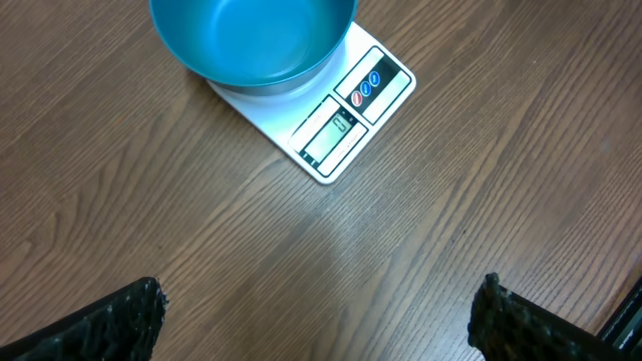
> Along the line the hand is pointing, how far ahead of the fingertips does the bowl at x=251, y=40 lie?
~276 mm
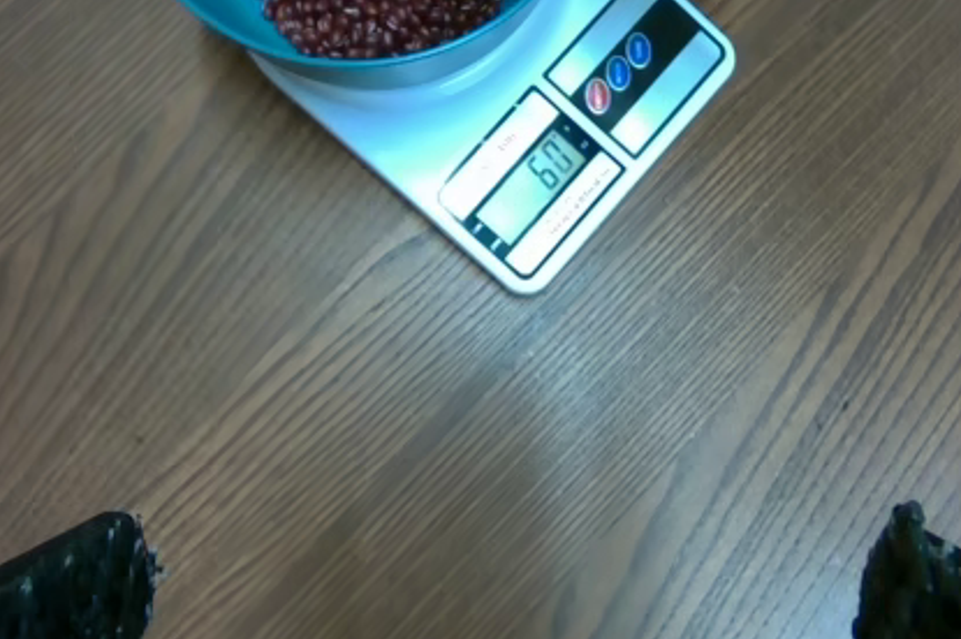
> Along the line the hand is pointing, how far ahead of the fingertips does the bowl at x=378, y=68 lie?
~188 mm
